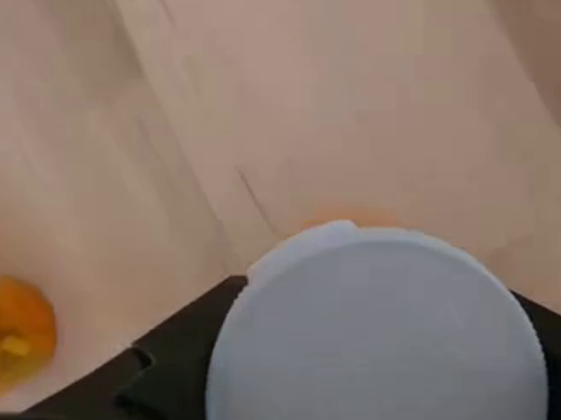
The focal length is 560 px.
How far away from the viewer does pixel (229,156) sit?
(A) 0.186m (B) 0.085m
A
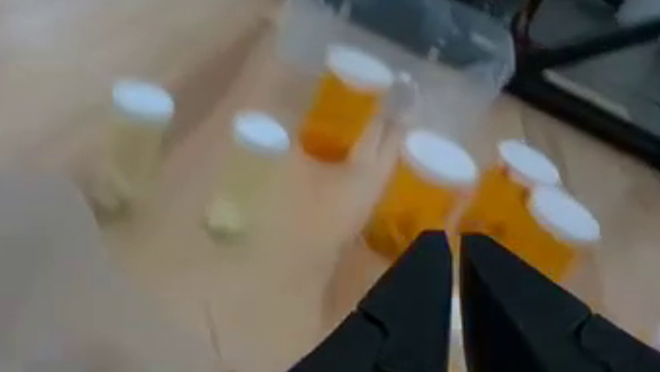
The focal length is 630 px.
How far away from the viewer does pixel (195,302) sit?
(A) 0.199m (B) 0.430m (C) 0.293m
C
